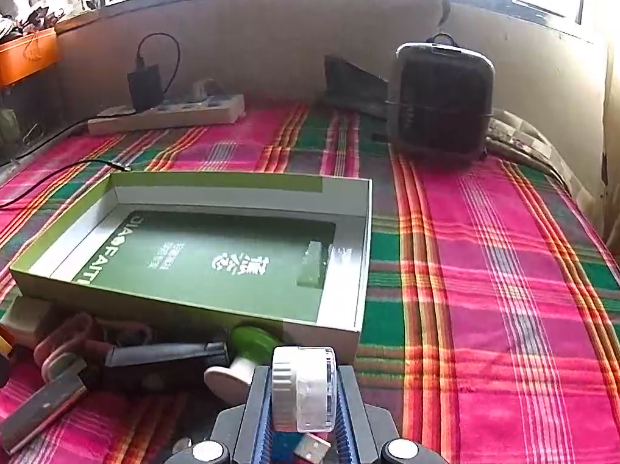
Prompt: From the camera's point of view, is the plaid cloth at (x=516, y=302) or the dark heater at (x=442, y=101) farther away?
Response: Probably the dark heater.

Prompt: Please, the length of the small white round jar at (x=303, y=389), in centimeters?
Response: 3 centimeters or so.

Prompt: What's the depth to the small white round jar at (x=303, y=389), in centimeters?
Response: 10 centimeters or so.

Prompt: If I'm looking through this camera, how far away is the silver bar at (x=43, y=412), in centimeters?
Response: The camera is 17 centimeters from the silver bar at (x=43, y=412).

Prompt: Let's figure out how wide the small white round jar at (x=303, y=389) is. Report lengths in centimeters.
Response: I'd put it at 2 centimeters.

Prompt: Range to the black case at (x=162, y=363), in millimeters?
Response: I'd estimate 173 millimeters.

